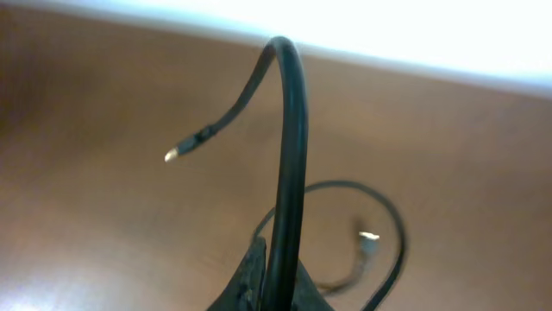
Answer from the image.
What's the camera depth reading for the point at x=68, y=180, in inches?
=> 20.0
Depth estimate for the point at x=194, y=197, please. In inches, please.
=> 18.2
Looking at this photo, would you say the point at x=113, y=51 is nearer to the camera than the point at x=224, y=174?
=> no
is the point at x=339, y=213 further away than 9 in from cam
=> yes
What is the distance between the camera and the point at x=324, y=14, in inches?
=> 17.5
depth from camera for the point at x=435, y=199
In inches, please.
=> 16.0
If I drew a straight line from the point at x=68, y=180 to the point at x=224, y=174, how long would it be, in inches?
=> 11.7
